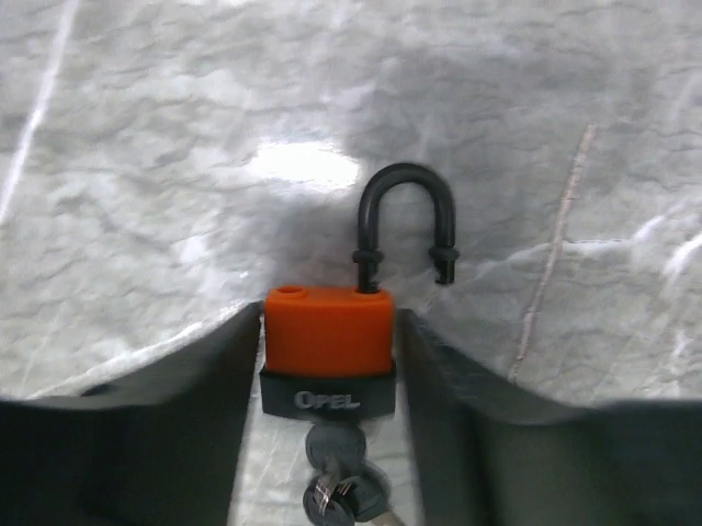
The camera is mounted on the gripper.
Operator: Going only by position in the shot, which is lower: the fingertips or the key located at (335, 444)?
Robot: the key located at (335, 444)
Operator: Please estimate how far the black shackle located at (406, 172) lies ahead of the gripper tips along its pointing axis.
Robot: ~3.0 cm
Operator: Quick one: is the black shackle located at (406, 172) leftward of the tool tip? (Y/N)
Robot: N
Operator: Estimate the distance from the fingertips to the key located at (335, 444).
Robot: ~5.0 cm
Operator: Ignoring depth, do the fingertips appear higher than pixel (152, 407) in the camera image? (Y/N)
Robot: Y
